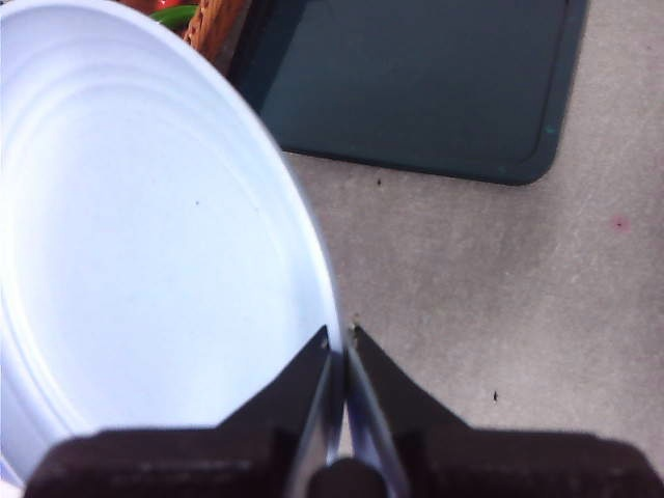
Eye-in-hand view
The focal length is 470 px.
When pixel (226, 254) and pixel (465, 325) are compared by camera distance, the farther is pixel (465, 325).
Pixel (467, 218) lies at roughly 12.7 inches from the camera.
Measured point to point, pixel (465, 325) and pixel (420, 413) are 9.1 inches apart.
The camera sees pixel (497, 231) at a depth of 12.4 inches.
